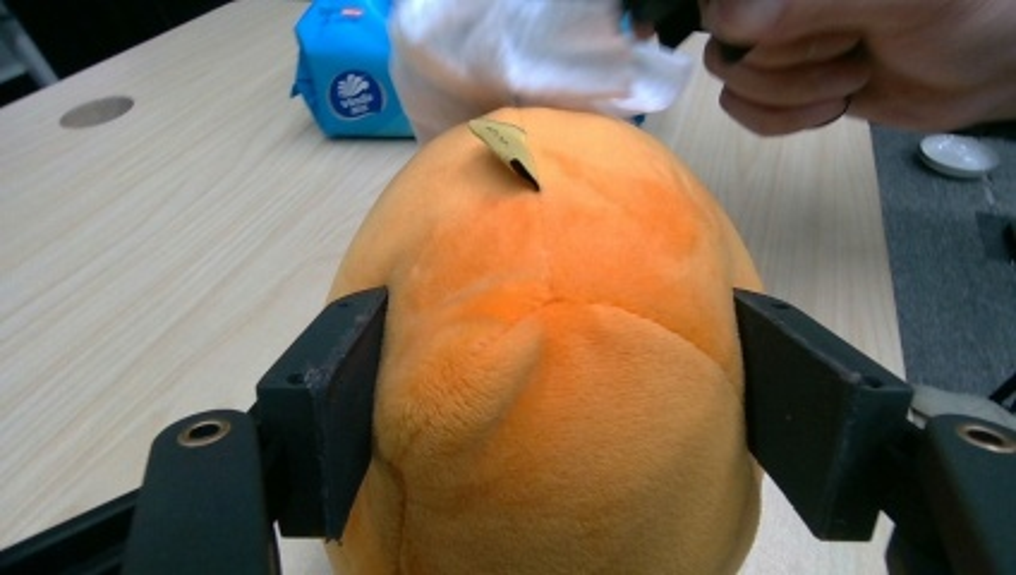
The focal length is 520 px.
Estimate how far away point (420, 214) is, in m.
0.087
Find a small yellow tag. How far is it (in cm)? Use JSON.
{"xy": [502, 137], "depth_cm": 8.4}
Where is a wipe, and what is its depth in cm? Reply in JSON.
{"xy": [492, 53], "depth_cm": 11.2}
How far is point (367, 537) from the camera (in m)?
0.076
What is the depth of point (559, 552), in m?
0.064
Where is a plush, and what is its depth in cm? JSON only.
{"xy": [561, 463], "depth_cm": 6.4}
